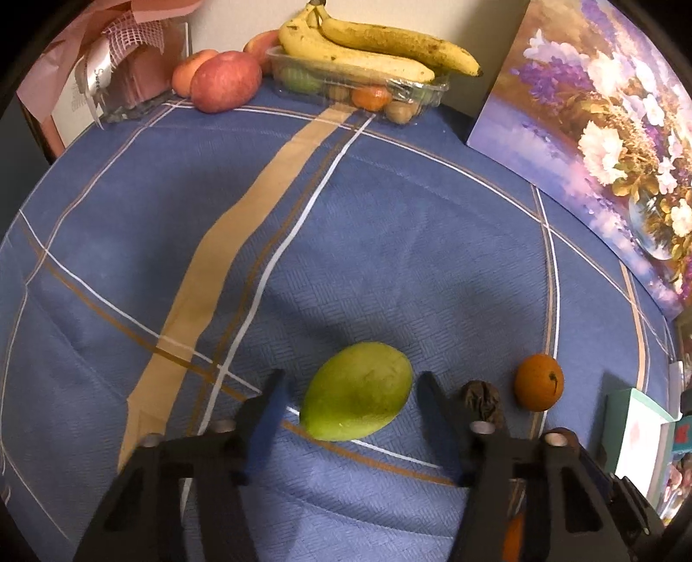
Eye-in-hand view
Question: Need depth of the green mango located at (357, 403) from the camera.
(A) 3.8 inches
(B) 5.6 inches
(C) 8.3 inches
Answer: A

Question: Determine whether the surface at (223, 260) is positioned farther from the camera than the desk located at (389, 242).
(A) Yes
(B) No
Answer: B

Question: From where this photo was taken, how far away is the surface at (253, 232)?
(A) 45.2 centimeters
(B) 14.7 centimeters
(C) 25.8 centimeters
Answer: B

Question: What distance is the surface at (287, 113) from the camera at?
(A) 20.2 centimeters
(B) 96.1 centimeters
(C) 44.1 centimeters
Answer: A

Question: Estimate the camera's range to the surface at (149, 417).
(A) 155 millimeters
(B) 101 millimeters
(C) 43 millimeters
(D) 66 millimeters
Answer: B

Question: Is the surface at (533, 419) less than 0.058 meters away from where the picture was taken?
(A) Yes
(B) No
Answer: B

